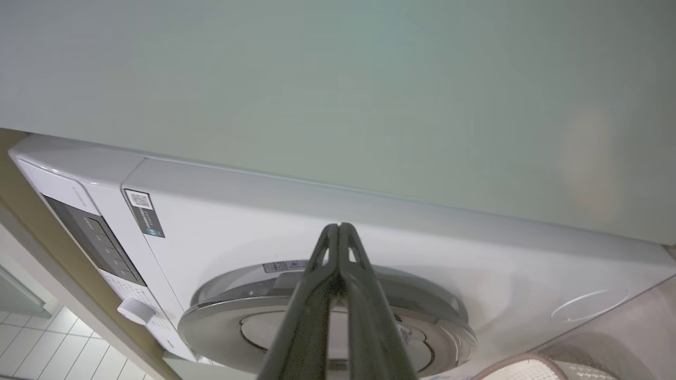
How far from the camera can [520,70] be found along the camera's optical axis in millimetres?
188

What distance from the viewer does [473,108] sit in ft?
0.68

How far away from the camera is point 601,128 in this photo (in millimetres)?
215

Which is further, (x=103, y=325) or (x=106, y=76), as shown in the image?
(x=103, y=325)

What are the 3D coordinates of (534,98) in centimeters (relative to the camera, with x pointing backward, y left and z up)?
(-20.2, -15.6, 9.1)

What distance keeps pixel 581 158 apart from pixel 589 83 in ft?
0.24

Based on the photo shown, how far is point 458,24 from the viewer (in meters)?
0.17

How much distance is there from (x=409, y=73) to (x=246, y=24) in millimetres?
119

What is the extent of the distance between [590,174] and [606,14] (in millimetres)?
147

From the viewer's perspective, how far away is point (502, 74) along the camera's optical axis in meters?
0.19

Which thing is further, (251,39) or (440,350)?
(440,350)

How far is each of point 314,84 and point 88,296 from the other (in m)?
0.53

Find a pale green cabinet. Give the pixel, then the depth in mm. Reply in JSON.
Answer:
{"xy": [370, 79], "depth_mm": 194}

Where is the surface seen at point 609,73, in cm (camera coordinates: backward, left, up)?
(-18.5, -20.6, 10.7)

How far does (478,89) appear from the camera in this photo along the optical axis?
0.20 metres

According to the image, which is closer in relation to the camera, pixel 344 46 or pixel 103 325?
pixel 344 46

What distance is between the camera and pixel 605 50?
0.574ft

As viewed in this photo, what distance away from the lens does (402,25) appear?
172 millimetres
